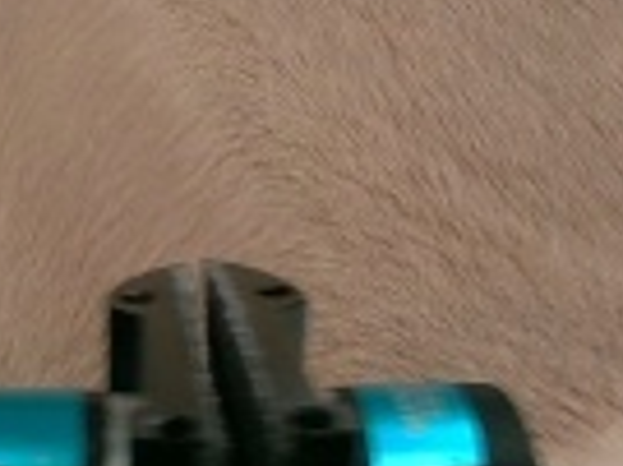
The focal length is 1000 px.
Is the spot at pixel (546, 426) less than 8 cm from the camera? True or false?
false
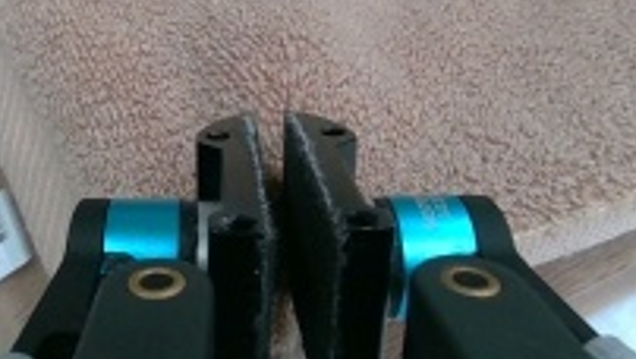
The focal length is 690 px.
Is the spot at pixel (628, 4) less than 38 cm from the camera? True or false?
true
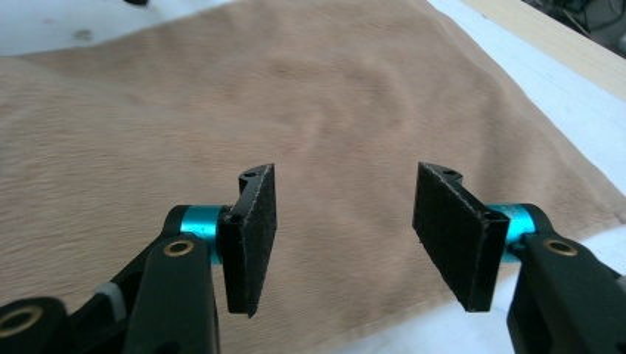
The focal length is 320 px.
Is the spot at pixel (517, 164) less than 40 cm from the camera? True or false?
true
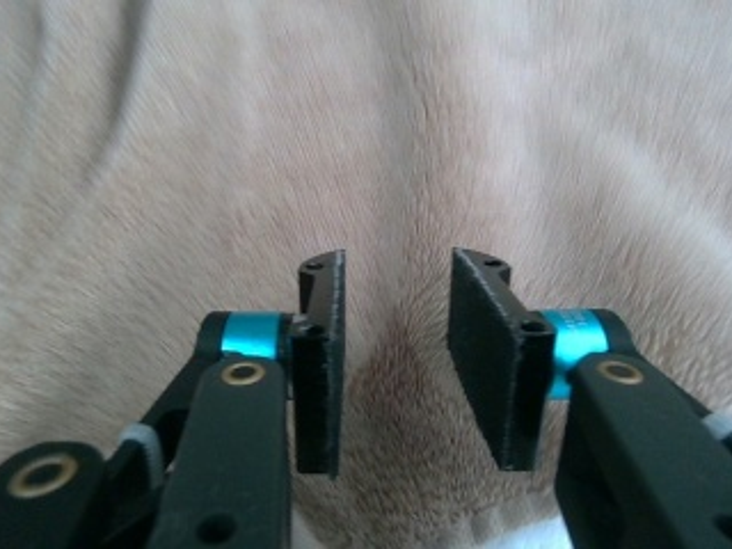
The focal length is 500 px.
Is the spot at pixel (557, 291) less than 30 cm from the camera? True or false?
true
